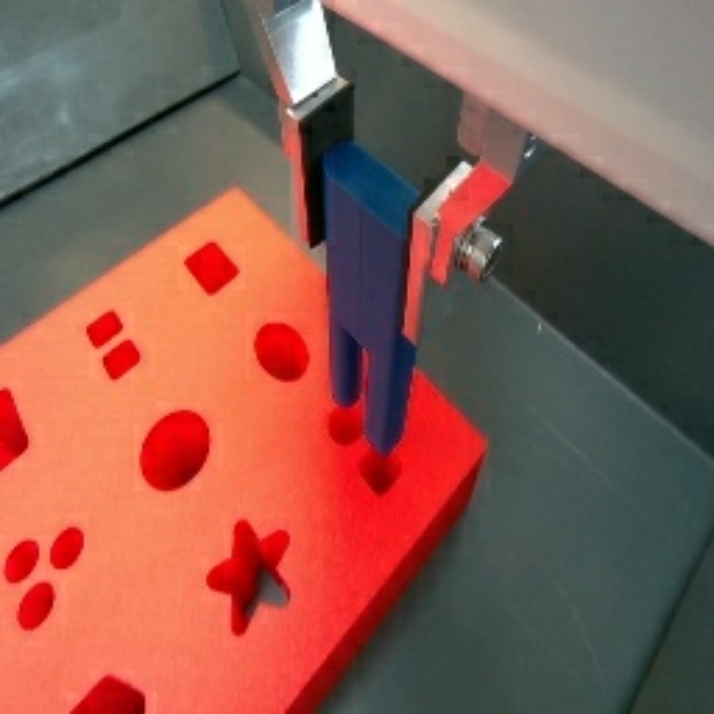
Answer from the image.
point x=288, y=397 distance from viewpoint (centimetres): 23.5
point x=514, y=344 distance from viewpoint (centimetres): 31.0
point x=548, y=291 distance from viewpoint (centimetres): 30.9
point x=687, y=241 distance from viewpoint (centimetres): 23.4
